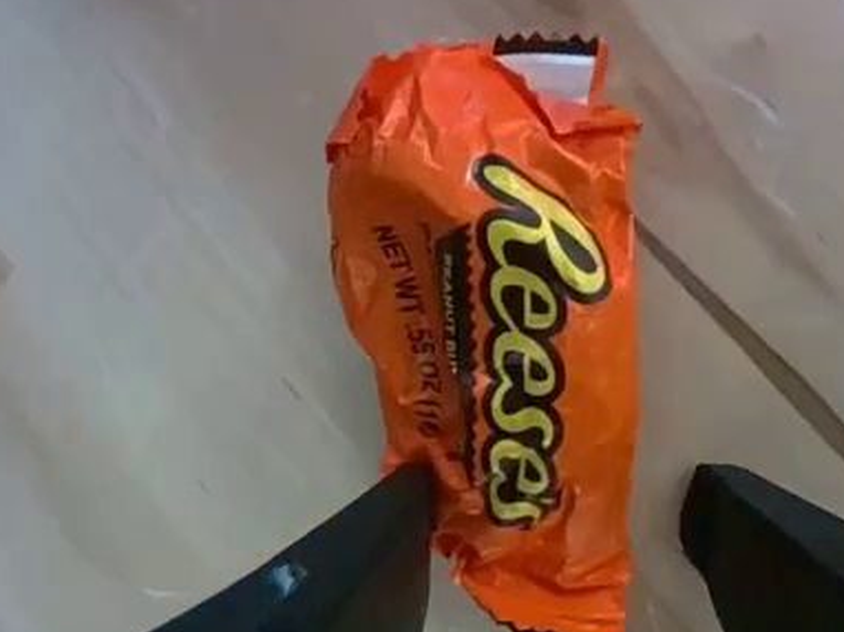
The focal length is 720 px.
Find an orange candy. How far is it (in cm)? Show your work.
Position in the image: (502, 330)
Endpoints: (482, 43), (482, 608)
Size in pixels = 608 - 43 = 565 px
Actual size ≈ 7.3 cm
Depth = focal length * actual size / size in pixels = 720 * 7.3 / 565 = 9.3 cm
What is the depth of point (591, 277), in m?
0.083
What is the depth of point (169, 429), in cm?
12.0
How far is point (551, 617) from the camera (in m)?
0.096
